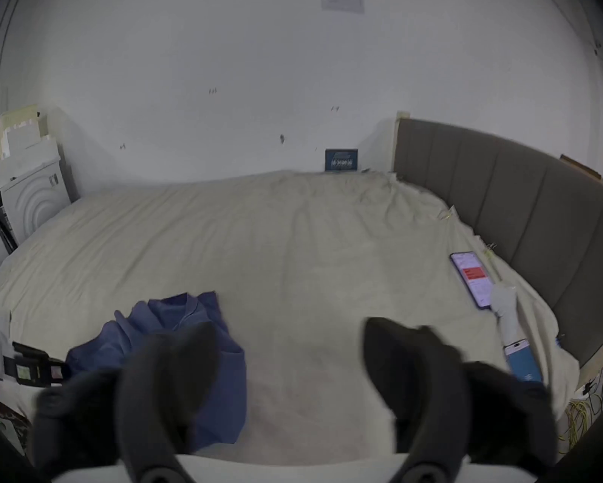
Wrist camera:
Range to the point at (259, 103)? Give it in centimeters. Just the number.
88.8
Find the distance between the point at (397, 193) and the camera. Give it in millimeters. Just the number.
728
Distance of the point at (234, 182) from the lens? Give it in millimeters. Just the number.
940
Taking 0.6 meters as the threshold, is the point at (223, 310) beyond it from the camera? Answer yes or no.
no
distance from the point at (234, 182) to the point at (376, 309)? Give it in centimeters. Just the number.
83.2
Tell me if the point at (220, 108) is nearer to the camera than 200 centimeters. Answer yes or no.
yes
